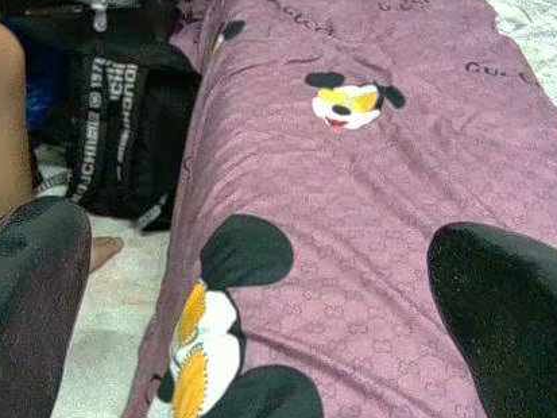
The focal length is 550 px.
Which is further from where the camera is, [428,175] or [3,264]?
[428,175]

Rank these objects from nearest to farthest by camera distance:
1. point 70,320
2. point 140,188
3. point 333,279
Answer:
1. point 70,320
2. point 333,279
3. point 140,188

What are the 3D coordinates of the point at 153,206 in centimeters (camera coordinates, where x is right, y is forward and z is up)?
(-26.2, 111.1, 0.4)

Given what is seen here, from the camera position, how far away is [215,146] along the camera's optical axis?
687mm

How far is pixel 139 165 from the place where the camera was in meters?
1.075

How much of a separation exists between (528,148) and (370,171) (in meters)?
0.188

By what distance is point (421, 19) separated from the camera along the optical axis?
924 millimetres

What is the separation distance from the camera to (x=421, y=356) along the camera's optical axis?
446 mm

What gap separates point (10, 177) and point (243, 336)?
0.532 m

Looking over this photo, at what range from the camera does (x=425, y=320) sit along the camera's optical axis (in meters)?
0.468

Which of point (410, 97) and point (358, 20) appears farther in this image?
point (358, 20)

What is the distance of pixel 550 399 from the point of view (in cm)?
7.4

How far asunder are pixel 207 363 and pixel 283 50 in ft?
1.744

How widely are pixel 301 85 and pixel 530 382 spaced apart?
719 mm

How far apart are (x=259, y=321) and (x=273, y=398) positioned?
0.072 m

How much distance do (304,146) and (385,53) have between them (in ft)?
0.871

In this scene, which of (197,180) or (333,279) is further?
(197,180)

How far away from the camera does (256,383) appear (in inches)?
16.93

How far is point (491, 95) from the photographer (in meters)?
0.750

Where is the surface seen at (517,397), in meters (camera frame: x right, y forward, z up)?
(0.034, 0.081, -0.027)

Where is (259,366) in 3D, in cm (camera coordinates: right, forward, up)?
(-1.7, 44.1, -12.6)

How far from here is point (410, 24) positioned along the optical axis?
0.911 meters

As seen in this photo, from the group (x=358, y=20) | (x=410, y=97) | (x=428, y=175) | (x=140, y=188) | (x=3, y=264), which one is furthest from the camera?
(x=140, y=188)
